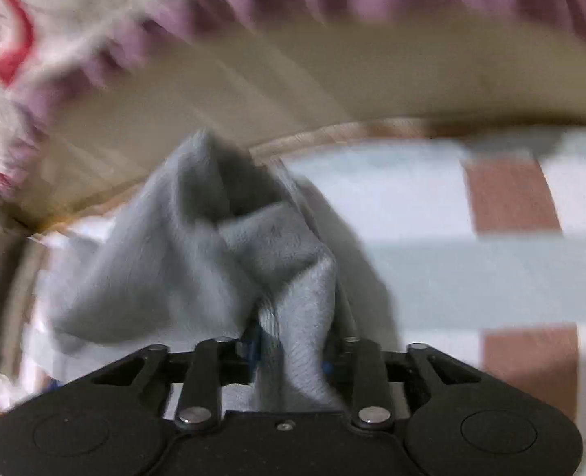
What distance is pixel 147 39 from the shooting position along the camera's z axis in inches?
7.93

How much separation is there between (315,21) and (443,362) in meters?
0.218

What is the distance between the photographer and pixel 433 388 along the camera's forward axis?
0.063 meters

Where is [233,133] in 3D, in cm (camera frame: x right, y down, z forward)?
(-6.3, -11.3, 30.7)

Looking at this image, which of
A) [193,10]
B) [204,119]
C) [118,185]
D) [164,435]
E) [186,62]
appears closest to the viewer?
[164,435]

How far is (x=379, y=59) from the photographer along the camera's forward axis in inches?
7.78

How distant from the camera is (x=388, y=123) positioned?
0.818 ft

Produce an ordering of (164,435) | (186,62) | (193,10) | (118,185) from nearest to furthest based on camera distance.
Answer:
(164,435) < (193,10) < (186,62) < (118,185)

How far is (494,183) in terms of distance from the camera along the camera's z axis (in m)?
0.196

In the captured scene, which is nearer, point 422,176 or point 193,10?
point 193,10

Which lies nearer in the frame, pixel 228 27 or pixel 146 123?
pixel 228 27

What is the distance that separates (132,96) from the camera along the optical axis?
0.267 m

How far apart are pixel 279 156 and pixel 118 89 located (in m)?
0.194

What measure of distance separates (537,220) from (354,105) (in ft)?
0.578

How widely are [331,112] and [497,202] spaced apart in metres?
0.161

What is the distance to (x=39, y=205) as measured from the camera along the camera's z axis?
56.5 centimetres

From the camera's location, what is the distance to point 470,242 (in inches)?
7.23

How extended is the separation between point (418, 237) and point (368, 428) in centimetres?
17.7

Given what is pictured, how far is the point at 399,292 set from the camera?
192 millimetres

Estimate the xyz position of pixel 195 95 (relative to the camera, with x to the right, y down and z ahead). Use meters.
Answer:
(-0.096, -0.144, 0.267)

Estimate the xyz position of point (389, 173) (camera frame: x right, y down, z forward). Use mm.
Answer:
(85, -57, 253)

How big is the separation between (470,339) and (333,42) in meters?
0.226
